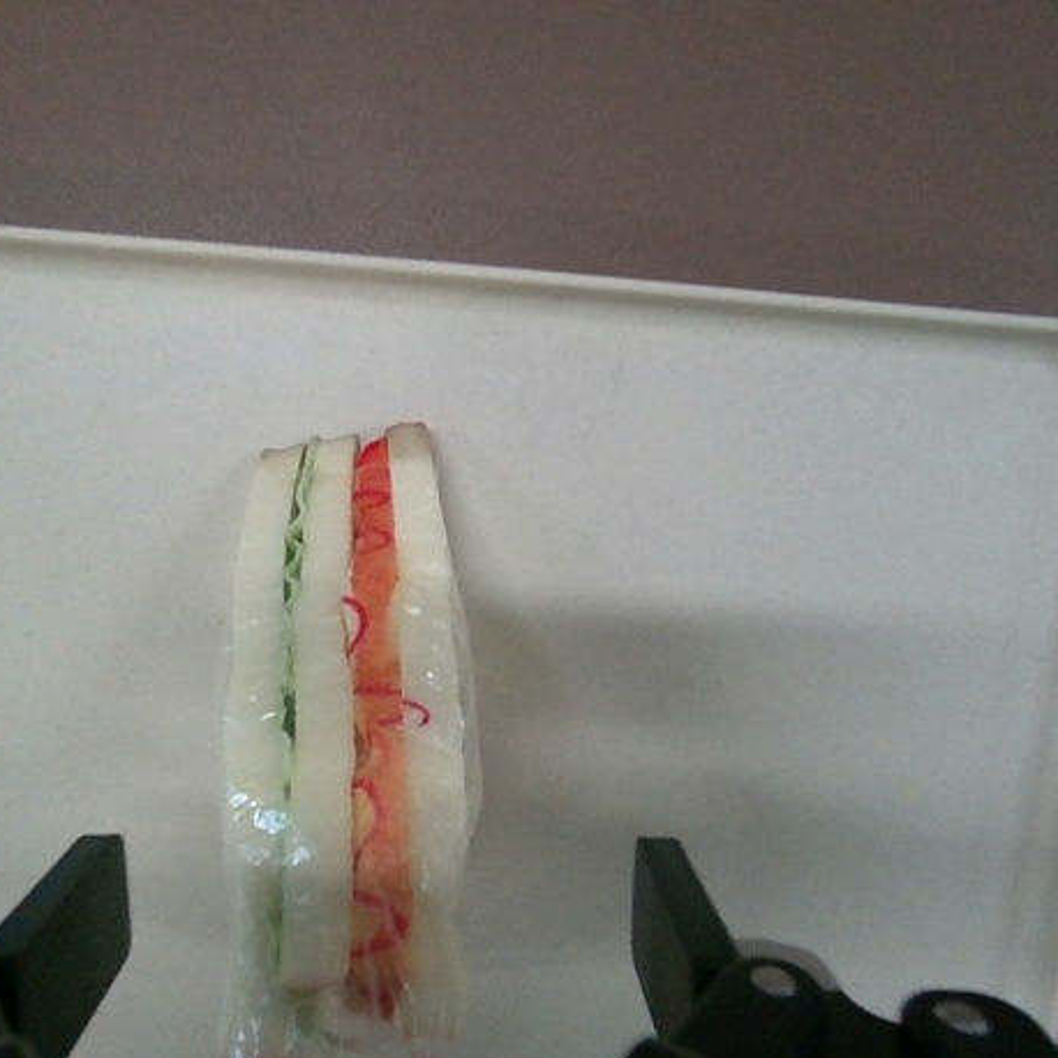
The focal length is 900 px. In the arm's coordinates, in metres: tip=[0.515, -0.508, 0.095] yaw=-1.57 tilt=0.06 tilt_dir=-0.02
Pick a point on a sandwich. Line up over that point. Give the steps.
Sandwich: at (352, 740)
Where the gripper would land: (389, 844)
Gap right in the image ≈ -0.007 m
Gap up in the image ≈ 0.017 m
Image right, in the arm's axes = (cos(yaw), sin(yaw)) = (cos(-1.57), sin(-1.57)) = (0.001, -1.000)
Image up, in the arm's axes = (-sin(yaw), cos(yaw)) = (1.000, 0.001)
Move = gap right × image right + gap up × image up = -0.007 × (0.001, -1.000) + 0.017 × (1.000, 0.001) = (0.017, 0.007) m
Target = tip + move = (0.515, -0.508) + (0.017, 0.007) = (0.532, -0.501) m
Distance to move = √(0.017² + 0.007²) = 0.018 m
Lined up before moving (within 0.02 m)? 0.018 < 0.02, so yes
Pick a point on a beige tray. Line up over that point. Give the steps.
Beige tray: at (795, 604)
Where the gripper would land: (389, 844)
Gap right in the image ≈ 0.107 m
Gap up in the image ≈ 0.032 m
Image right, in the arm's axes = (cos(yaw), sin(yaw)) = (cos(-1.57), sin(-1.57)) = (0.001, -1.000)
Image up, in the arm's axes = (-sin(yaw), cos(yaw)) = (1.000, 0.001)
Move = gap right × image right + gap up × image up = 0.107 × (0.001, -1.000) + 0.032 × (1.000, 0.001) = (0.032, -0.107) m
Target = tip + move = (0.515, -0.508) + (0.032, -0.107) = (0.547, -0.615) m
Distance to move = √(0.032² + (-0.107)²) = 0.112 m
Lined up before moving (within 0.02 m)? 0.112 ≥ 0.02, so no
